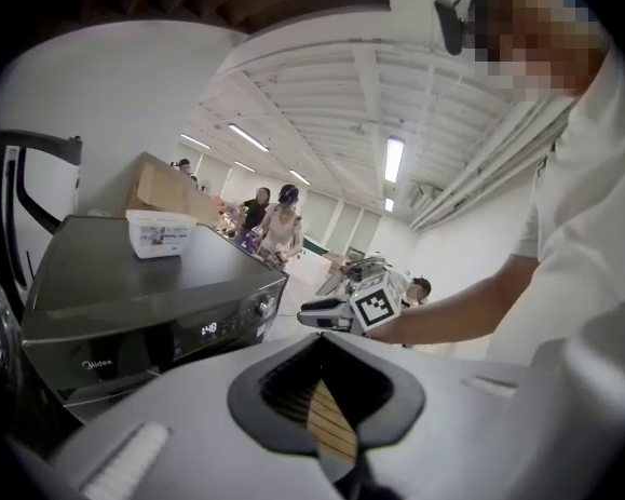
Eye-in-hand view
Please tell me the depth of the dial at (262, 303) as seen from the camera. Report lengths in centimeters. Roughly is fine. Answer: 41 centimeters.
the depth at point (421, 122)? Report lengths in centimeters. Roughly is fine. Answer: 127 centimeters.
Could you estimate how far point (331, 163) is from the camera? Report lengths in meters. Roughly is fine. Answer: 3.71 meters.
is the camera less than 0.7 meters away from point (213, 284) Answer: Yes.
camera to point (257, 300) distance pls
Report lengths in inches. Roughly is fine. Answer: 15 inches.
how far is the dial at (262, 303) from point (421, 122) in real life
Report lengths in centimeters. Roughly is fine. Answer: 215 centimeters.
